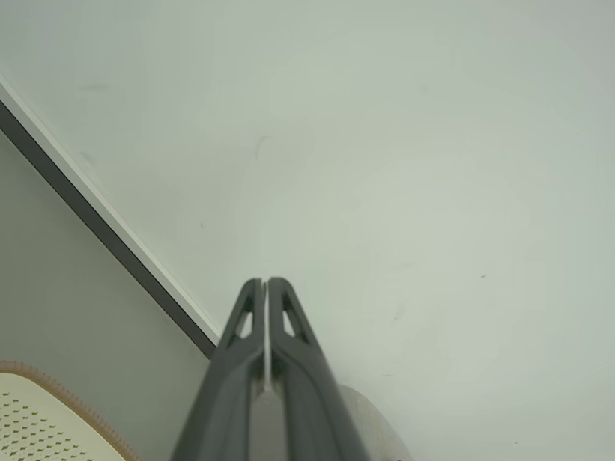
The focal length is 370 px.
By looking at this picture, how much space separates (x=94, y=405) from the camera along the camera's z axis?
1.701ft

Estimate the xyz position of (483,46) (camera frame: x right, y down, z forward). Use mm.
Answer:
(230, -243, 532)

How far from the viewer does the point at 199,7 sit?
499 millimetres

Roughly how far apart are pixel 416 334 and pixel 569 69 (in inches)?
19.95

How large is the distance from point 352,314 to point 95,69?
62.9cm

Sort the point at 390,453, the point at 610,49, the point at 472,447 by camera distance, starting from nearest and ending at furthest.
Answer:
the point at 610,49 < the point at 390,453 < the point at 472,447

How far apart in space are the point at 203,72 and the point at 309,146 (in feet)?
0.630

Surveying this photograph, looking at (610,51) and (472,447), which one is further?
(472,447)

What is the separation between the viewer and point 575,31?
52.3cm

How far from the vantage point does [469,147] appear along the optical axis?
59.7 centimetres

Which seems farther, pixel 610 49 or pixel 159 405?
pixel 159 405

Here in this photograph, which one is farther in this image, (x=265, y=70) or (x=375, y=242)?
(x=375, y=242)

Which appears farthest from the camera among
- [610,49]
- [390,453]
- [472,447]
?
[472,447]

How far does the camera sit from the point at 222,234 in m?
0.669

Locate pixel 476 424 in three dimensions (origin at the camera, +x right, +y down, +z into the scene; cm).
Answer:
(41.3, 47.9, 91.8)

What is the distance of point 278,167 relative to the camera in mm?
608

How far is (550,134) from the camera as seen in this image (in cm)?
58.8

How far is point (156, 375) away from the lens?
26.09 inches

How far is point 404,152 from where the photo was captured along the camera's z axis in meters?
0.599

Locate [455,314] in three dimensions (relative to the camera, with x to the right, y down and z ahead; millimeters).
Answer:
(287, 166, 752)

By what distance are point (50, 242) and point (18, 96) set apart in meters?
0.241

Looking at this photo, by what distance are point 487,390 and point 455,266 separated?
14.37 inches

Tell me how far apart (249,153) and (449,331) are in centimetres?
53.6
